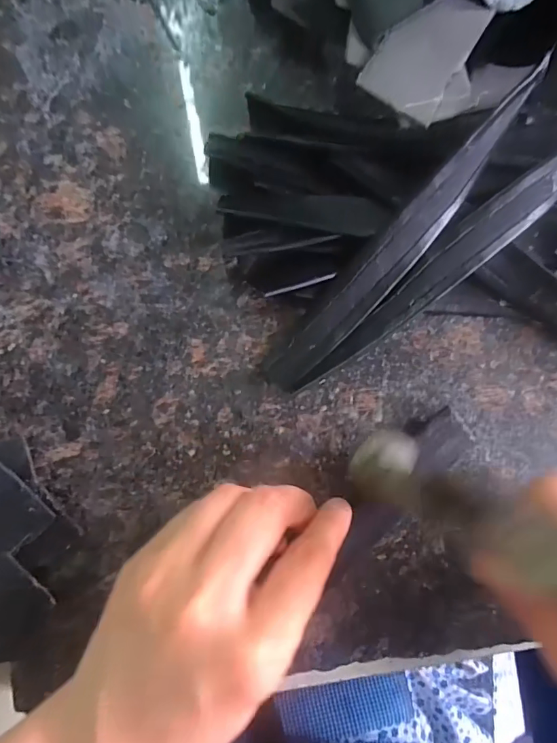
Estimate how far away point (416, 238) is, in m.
0.199
